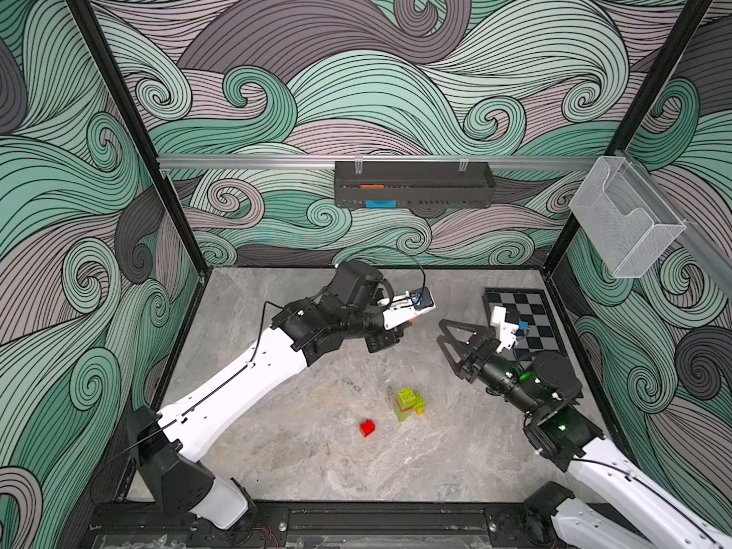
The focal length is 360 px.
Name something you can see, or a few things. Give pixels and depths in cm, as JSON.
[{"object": "red brick", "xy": [367, 428], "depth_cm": 86.5}]
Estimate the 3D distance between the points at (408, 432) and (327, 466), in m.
0.21
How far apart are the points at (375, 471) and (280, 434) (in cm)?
24.1
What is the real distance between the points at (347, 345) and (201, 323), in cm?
44.5
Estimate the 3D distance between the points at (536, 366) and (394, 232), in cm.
73.4
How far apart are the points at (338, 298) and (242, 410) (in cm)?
19.6
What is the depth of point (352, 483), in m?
0.81
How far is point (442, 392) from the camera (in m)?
0.95
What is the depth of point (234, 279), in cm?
120.6
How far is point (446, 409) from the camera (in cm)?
91.8
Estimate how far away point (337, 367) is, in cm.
99.6
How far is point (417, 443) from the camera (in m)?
0.86
